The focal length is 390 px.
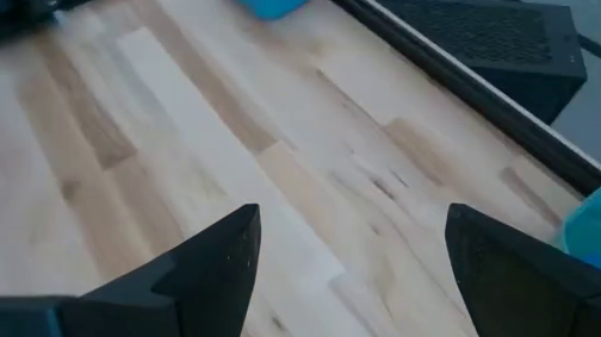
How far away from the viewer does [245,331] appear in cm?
32.5

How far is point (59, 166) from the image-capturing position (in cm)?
42.0

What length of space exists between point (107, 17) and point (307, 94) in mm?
319

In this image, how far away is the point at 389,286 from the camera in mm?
336

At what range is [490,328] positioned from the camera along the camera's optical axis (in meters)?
0.083

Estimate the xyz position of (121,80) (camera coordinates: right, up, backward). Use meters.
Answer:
(-0.220, 0.108, -0.479)

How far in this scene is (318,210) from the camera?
1.231 ft

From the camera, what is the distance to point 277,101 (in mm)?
447

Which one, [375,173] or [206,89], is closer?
[375,173]

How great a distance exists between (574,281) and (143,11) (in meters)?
0.604

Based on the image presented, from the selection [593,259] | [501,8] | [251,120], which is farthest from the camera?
[501,8]

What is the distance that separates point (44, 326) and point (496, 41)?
99.2cm

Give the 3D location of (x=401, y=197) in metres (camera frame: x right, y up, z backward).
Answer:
(0.099, -0.028, -0.377)

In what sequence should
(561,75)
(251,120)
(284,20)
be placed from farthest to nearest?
(561,75) > (284,20) > (251,120)

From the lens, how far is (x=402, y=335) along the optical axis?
0.315 m

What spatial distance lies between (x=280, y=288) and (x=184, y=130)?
0.679 feet

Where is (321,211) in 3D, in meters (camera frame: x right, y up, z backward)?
(0.020, -0.041, -0.374)

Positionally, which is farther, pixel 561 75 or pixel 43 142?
pixel 561 75

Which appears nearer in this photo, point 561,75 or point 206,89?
point 206,89

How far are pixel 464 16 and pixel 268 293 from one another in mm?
849

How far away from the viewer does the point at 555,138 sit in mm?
383

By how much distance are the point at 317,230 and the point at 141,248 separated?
165 mm

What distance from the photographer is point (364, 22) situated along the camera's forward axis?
50.3cm
